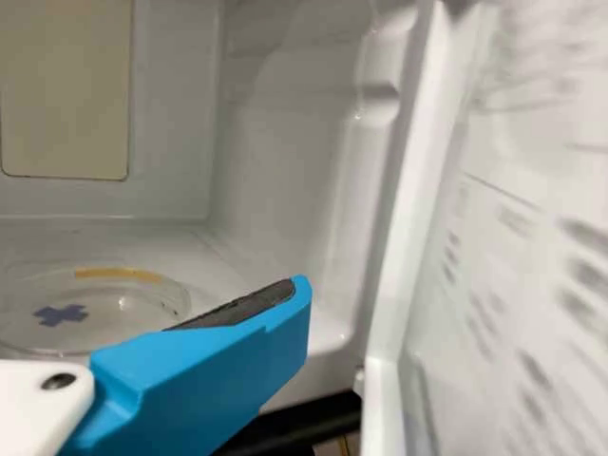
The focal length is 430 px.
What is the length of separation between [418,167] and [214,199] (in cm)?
28.1

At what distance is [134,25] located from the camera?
0.368 metres

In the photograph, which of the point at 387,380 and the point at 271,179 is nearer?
the point at 387,380

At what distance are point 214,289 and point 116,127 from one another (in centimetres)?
18.7

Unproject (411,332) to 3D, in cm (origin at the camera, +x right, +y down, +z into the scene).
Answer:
(5.1, 4.9, 20.1)

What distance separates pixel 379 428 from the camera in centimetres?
17.3

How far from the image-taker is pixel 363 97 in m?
0.232

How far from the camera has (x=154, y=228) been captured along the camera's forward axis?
408mm

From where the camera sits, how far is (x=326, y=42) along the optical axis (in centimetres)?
26.1

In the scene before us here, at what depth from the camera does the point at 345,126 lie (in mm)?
246

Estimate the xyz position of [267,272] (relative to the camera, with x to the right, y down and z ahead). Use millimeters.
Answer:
(-28, 35, 331)

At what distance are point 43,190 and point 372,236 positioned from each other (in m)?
0.305

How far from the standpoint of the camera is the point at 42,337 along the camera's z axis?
0.720 feet

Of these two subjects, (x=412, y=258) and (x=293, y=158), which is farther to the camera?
(x=293, y=158)

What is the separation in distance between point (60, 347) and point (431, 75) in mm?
217

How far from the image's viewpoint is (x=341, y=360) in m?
0.249

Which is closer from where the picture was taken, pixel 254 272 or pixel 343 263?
pixel 343 263
